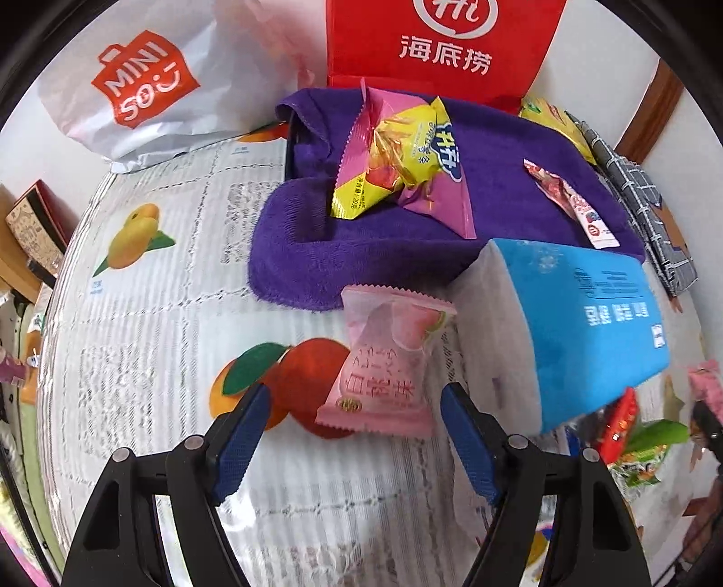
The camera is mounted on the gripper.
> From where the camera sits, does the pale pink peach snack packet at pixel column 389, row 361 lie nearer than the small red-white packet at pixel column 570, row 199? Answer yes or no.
yes
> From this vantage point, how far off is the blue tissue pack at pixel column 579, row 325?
about 9.1 centimetres
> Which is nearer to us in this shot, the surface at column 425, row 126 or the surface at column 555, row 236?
the surface at column 425, row 126
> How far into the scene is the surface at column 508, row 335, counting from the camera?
about 10.4 centimetres
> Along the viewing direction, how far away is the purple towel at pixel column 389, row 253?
about 12.8 centimetres
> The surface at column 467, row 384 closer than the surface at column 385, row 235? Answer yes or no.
yes
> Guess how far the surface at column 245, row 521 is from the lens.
about 10.2 centimetres
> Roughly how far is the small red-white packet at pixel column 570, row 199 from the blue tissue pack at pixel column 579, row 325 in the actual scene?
about 17.3 centimetres
